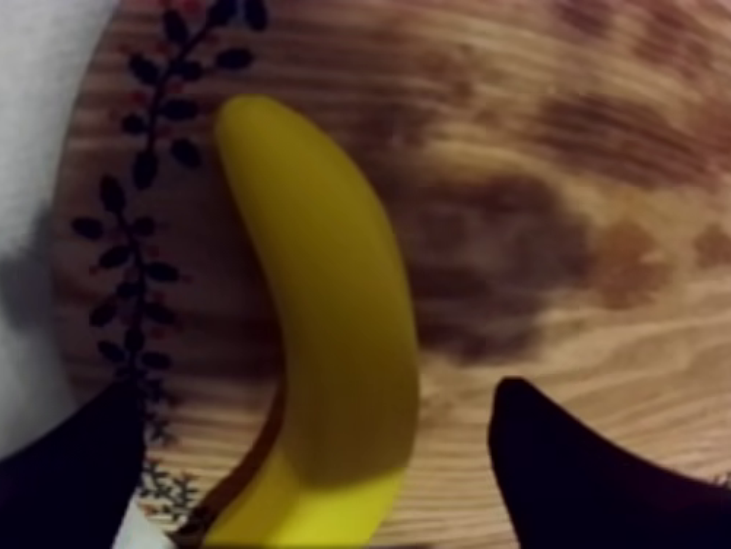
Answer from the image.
The distance of the surface at (x=536, y=117) from the surface at (x=156, y=229) is about 3.7 inches.
In this photo, of the surface at (x=79, y=110) and the surface at (x=536, y=117), the more distant one is the surface at (x=536, y=117).
From the viewpoint of this photo, the surface at (x=391, y=164) is 5.1 inches away.
The direct distance between the surface at (x=579, y=154) and the surface at (x=365, y=310) works out to 2.9 inches.
Straight-line distance, the surface at (x=391, y=164) to the surface at (x=428, y=206): 0.6 inches.
The distance from the camera to the surface at (x=365, y=310) is 4.3 inches.
The camera depth at the surface at (x=428, y=206) is 5.4 inches.
